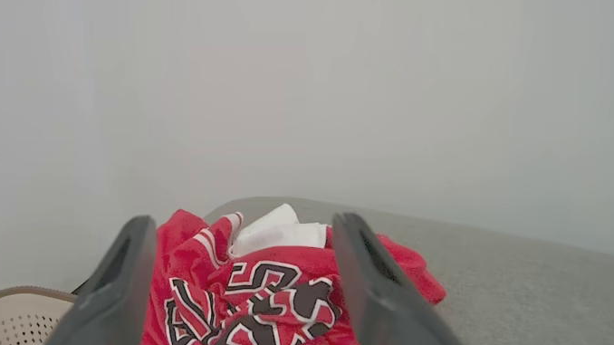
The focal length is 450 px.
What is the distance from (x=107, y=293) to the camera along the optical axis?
0.246ft

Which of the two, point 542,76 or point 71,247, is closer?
point 542,76

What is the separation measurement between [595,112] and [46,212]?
86.7cm

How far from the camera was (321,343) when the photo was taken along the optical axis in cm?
32.0

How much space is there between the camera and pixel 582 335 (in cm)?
36.3

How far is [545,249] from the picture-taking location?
487 millimetres

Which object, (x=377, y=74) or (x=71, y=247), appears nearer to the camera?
(x=377, y=74)

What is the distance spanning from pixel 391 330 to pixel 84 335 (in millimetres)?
50

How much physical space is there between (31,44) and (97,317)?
0.783m

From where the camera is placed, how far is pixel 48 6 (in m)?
0.702

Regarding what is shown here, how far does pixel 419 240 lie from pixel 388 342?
424 millimetres

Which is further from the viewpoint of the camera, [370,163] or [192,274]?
[370,163]

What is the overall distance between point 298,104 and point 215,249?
0.354 meters

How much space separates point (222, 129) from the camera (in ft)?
2.430

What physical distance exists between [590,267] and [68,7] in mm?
843

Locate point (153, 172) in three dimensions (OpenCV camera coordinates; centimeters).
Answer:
(-29.1, 0.1, 81.5)

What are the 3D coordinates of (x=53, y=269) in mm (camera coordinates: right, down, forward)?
(-489, 189, 808)

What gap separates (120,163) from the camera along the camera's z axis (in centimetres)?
82.7

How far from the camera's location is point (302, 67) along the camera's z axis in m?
0.666

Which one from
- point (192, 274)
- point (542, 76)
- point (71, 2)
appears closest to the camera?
point (192, 274)

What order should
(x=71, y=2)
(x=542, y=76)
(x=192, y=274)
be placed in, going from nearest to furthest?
(x=192, y=274) < (x=542, y=76) < (x=71, y=2)

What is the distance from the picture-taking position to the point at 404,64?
0.631 metres

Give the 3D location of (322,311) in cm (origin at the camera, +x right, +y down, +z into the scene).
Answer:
(0.9, 8.8, 28.9)
